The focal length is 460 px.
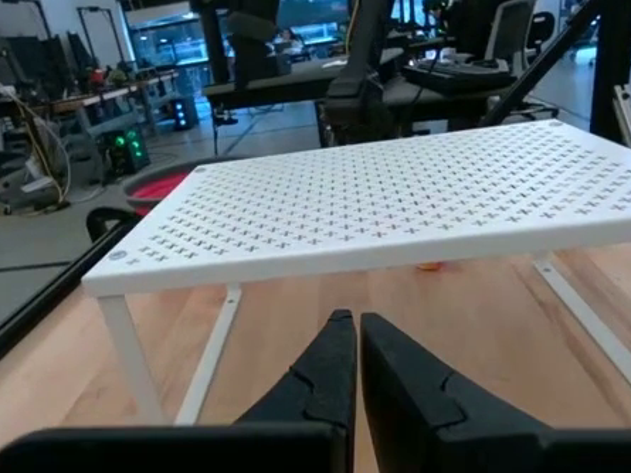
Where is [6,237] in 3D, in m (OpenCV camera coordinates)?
(-2.427, 0.006, 3.546)

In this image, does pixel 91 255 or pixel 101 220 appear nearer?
pixel 91 255

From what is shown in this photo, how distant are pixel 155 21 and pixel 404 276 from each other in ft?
17.126

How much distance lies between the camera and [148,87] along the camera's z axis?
16.484 ft

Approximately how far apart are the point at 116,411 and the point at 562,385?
1.013 ft

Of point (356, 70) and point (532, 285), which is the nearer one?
point (532, 285)

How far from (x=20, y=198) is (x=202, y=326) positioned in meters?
4.479

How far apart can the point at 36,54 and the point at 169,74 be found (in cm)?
128.6

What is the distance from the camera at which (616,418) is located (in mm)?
263

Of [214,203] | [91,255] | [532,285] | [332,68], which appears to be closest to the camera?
[214,203]

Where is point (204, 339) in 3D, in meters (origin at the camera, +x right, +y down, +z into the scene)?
(-0.098, 0.091, 0.404)

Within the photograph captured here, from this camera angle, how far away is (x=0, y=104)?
3777 millimetres

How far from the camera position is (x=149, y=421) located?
267mm

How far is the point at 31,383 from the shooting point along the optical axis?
1.241 feet

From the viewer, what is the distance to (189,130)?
17.457ft

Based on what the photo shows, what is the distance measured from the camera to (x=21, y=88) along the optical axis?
12.533 ft

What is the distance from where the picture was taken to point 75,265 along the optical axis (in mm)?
562

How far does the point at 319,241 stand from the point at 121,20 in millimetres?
5457

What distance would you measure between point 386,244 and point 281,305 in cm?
24.2

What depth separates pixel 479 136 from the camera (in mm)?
372

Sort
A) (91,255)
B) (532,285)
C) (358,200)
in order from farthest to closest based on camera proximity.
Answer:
(91,255), (532,285), (358,200)

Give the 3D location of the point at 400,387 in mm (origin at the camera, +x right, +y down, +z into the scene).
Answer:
(13, 23, 69)

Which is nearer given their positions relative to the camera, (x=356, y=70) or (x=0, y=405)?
(x=0, y=405)
